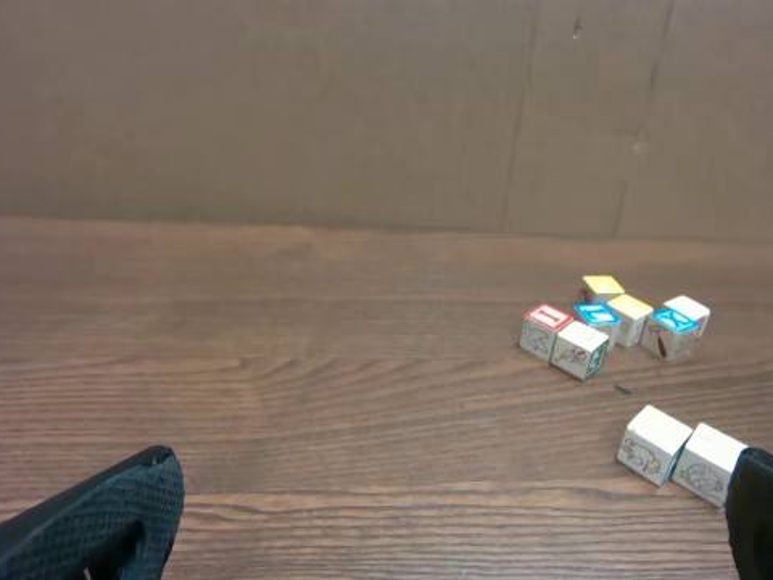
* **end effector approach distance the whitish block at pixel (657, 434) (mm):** 174
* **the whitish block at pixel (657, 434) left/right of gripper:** right
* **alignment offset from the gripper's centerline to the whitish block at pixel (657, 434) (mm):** right 128, down 143
